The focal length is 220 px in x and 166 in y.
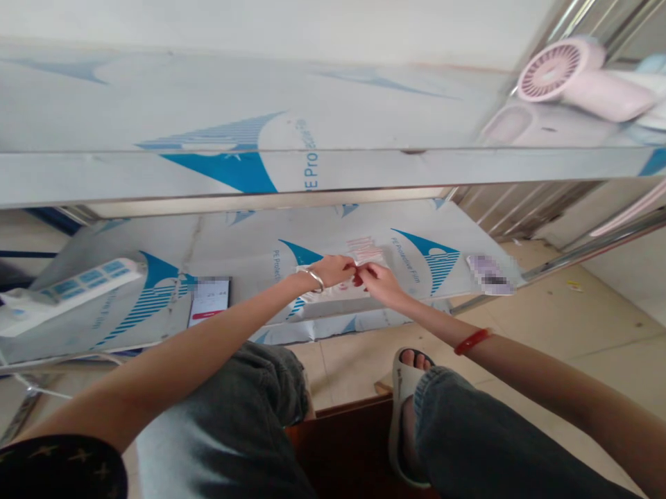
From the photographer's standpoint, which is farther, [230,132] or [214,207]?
[214,207]

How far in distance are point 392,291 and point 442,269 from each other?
1.026ft

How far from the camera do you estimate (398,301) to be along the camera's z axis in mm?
333

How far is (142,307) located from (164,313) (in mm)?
54

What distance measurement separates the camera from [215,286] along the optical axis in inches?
21.15

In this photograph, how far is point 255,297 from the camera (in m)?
0.266

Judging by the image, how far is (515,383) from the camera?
0.234 meters

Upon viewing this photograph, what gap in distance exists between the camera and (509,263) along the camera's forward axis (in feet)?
1.920

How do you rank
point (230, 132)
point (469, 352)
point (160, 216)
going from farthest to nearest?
point (160, 216)
point (469, 352)
point (230, 132)

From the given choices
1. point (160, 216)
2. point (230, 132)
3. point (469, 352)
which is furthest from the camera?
point (160, 216)

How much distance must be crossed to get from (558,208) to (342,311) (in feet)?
4.982

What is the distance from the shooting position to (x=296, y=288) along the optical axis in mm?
298

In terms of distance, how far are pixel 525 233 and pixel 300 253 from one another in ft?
5.332

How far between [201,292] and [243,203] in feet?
1.341

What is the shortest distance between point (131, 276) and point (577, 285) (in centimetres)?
185.9

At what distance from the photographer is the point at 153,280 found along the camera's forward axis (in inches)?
21.42

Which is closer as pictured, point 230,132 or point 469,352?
point 230,132

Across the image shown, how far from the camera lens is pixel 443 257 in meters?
0.616

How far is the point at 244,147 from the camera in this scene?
0.121 metres

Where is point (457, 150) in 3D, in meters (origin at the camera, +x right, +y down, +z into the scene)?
(0.079, -0.084, 0.138)

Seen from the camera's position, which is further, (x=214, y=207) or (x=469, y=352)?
(x=214, y=207)

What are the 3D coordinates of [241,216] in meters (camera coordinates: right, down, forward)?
(-0.289, -0.138, 0.722)

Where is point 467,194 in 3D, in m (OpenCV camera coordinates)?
(0.523, -0.287, 0.839)
